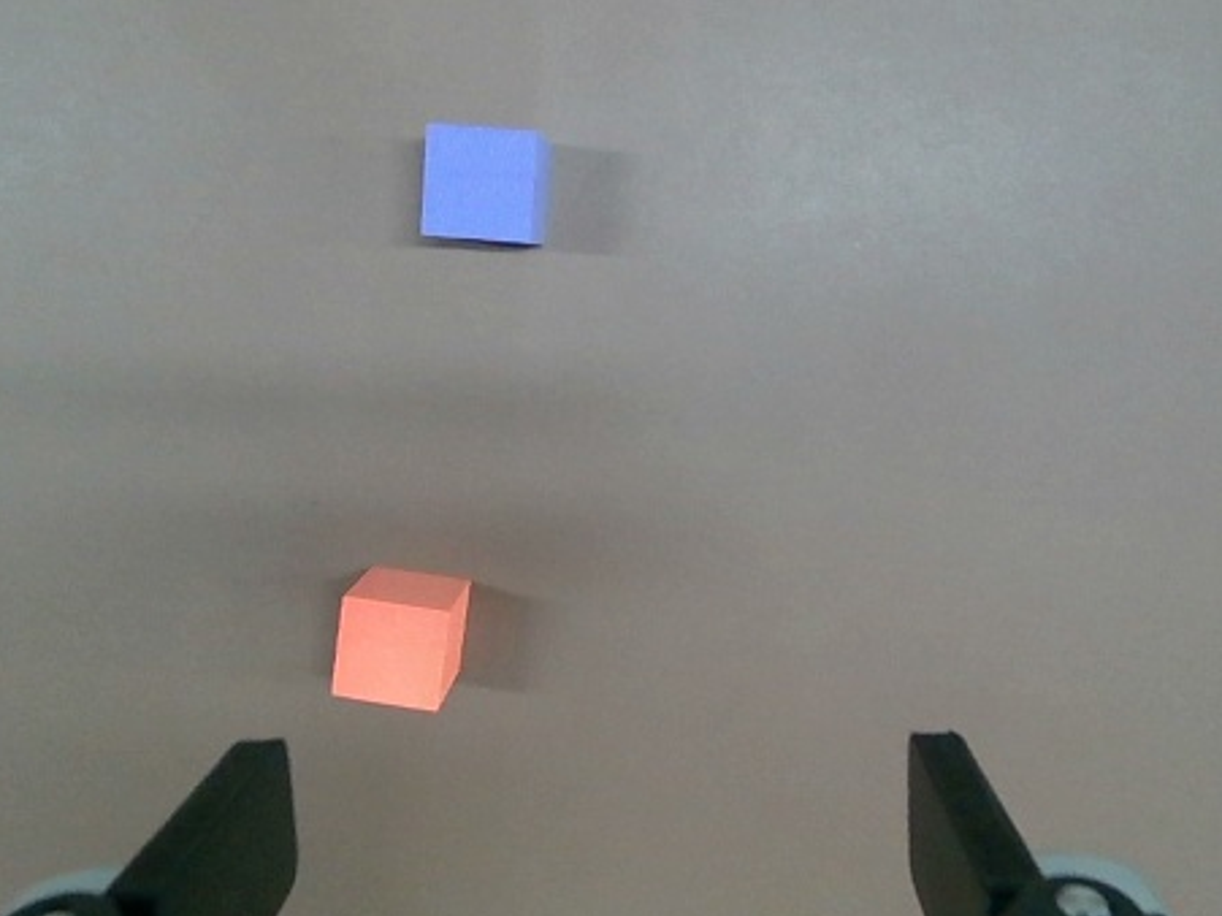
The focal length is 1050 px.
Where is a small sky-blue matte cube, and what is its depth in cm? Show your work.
Position in the image: (486, 177)
Edges: (422, 179), (549, 189)
Apparent size = √((549 - 422)² + (189 - 179)²) = 127 px
True size ≈ 6.8 cm
Depth = focal length × true size / apparent size = 1050 × 6.8 / 127 = 56.2 cm
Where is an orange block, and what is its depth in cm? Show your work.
Position in the image: (402, 619)
Edges: (391, 702), (409, 573)
Apparent size = √((409 - 391)² + (702 - 573)²) = 130 px
True size ≈ 7.4 cm
Depth = focal length × true size / apparent size = 1050 × 7.4 / 130 = 59.8 cm
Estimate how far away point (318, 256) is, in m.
0.627
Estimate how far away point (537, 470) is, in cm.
64.2
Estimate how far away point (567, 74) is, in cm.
61.1
